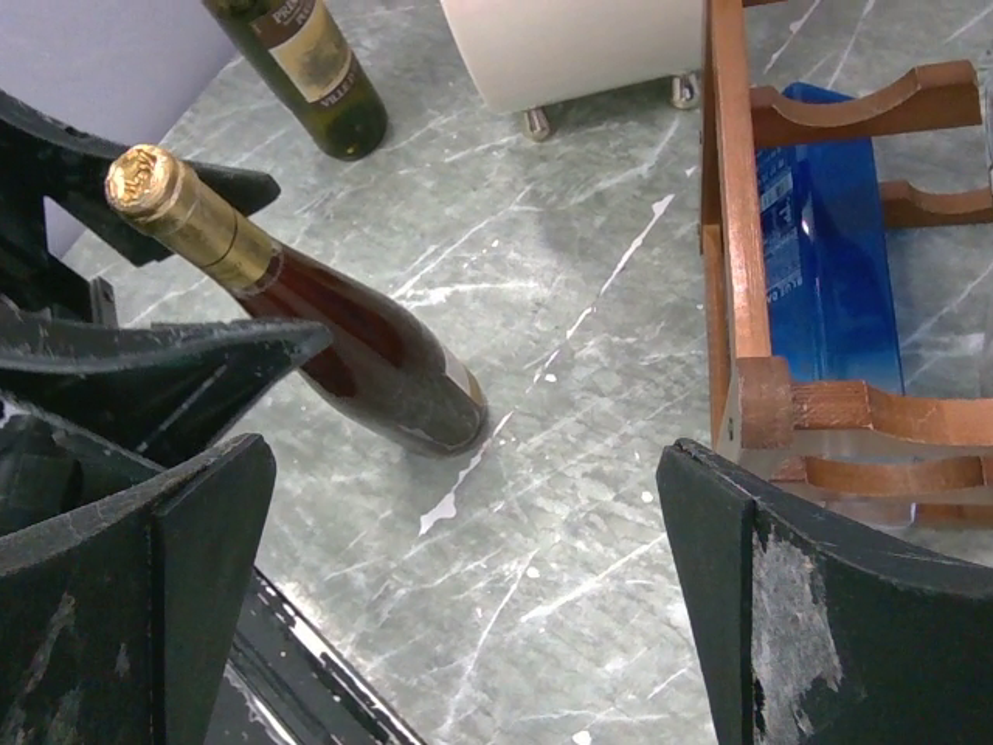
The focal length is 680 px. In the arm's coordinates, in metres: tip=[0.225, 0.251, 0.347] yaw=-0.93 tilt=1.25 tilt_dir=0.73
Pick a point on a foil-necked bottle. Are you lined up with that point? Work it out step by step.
Foil-necked bottle: pixel (348, 332)
Spot straight below the gripper: (614, 569)
Gap right in the image ≈ -0.102 m
Gap up in the image ≈ 0.096 m
Image right, in the arm's axes = (cos(yaw), sin(yaw)) = (cos(-0.93), sin(-0.93)) = (0.598, -0.802)
Image up, in the arm's axes = (-sin(yaw), cos(yaw)) = (0.802, 0.598)
Move = gap right * image right + gap up * image up = -0.102 * (0.598, -0.802) + 0.096 * (0.802, 0.598) = (0.016, 0.139) m
Goal = tip + move = (0.225, 0.251) + (0.016, 0.139) = (0.241, 0.390) m
Distance to move = sqrt(0.016^2 + 0.139^2) = 0.140 m
Lined up (within 0.02 m)? 0.140 >= 0.02, so no
